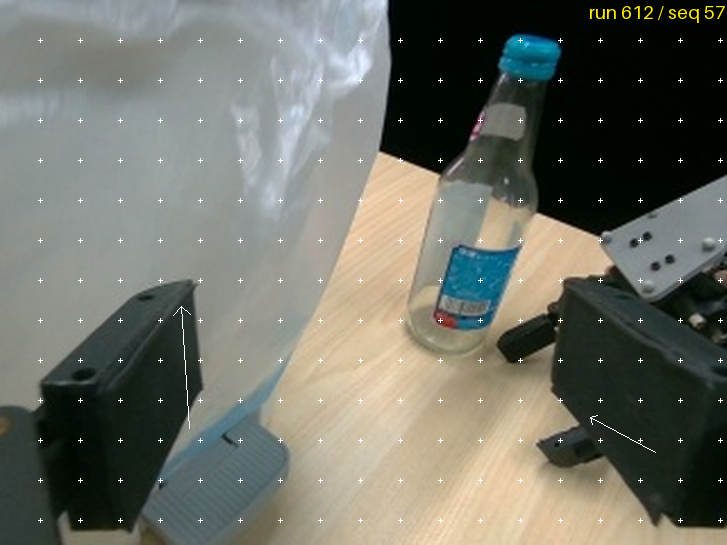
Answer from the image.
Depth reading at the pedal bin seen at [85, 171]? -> 10.5 centimetres
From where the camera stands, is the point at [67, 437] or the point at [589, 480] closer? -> The point at [67, 437]
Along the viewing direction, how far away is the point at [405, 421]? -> 31.5 centimetres
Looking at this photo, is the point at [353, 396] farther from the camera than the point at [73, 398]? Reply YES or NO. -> YES
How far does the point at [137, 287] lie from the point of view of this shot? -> 13.0 centimetres
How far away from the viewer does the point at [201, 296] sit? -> 14.2 centimetres
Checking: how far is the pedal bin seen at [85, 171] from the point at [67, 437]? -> 6.5 centimetres
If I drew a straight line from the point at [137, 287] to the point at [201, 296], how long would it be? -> 1.8 centimetres
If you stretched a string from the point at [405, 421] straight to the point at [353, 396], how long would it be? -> 3.7 centimetres
